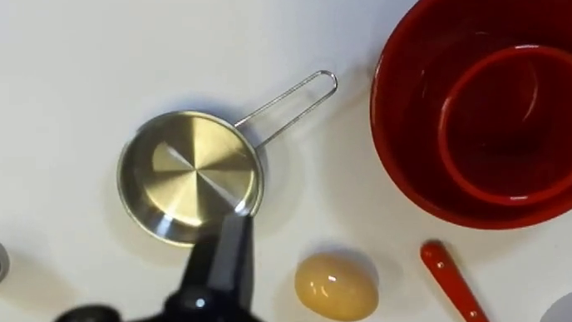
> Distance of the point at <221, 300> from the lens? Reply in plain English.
11.6 centimeters, roughly.
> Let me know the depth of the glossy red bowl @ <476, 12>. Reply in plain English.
37.4 centimeters.
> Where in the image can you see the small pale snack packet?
The camera can't see the small pale snack packet from here.
